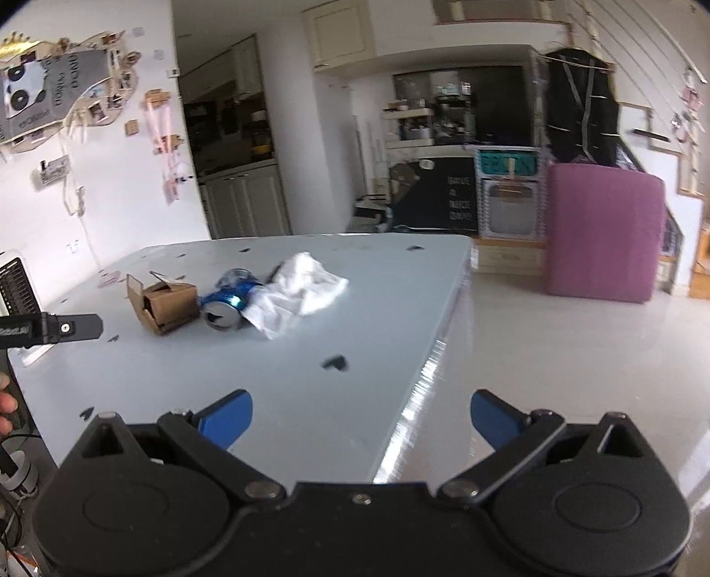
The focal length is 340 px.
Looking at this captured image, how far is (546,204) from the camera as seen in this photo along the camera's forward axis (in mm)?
1657

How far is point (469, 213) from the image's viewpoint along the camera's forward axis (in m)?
2.09

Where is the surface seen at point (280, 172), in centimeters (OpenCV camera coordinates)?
(-58.9, -91.3, 251.9)

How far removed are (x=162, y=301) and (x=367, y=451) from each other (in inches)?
15.33

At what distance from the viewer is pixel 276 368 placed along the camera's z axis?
1.166 feet

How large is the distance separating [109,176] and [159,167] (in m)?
0.25

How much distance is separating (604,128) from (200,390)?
2116 millimetres

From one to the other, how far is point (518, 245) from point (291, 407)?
2.04 m

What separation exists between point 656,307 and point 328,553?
7.667 ft

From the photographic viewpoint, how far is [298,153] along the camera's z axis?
2355mm

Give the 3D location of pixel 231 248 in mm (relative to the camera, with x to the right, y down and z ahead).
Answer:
(-324, -109, 849)

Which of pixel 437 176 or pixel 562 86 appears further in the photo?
pixel 437 176

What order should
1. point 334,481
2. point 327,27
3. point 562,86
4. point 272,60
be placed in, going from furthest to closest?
point 272,60 > point 327,27 > point 562,86 > point 334,481

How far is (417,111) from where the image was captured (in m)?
1.99

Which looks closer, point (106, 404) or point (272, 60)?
point (106, 404)

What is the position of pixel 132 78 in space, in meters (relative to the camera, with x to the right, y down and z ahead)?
(-0.948, -0.913, 0.998)

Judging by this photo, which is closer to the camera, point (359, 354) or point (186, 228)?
point (359, 354)

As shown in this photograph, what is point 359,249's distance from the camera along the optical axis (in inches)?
26.23

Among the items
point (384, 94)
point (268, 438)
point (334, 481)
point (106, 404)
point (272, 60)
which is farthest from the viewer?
point (384, 94)

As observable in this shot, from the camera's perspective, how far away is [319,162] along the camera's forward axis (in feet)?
7.61

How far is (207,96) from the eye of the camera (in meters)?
2.70

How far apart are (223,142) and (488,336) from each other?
10.431ft

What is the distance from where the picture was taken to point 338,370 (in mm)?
338
